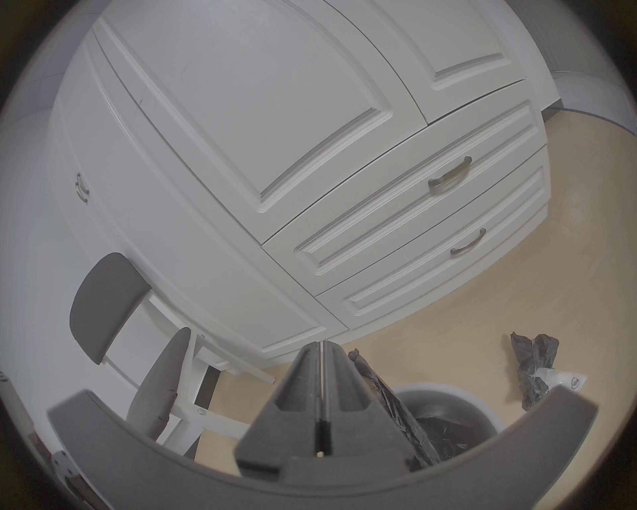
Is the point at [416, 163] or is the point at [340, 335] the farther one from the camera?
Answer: the point at [340, 335]
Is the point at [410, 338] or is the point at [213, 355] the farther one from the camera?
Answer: the point at [213, 355]
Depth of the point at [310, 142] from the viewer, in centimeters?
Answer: around 25 centimeters
